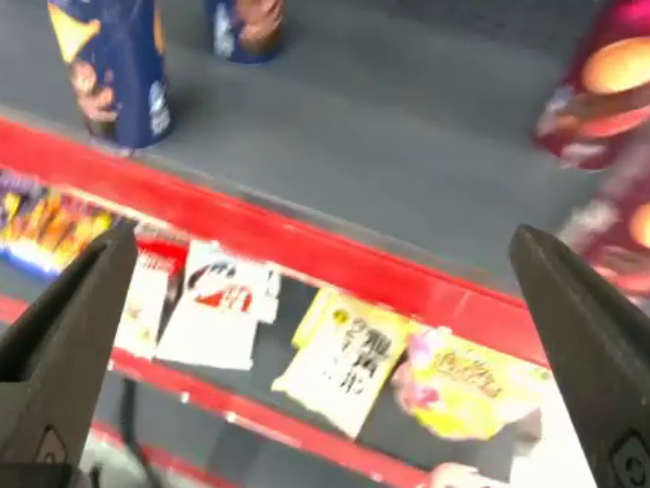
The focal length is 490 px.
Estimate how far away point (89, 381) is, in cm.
9.7
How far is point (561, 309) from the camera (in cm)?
9.9
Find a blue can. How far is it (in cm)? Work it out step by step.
Pixel: (109, 30)
Edges: (68, 72), (161, 62)
Size in pixels = √((161 − 68)² + (72 − 62)²) = 94 px
True size ≈ 5.6 cm
Distance from the camera = focal length × true size ÷ size in pixels = 490 × 5.6 ÷ 94 = 29.2 cm
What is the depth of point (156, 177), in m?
0.343
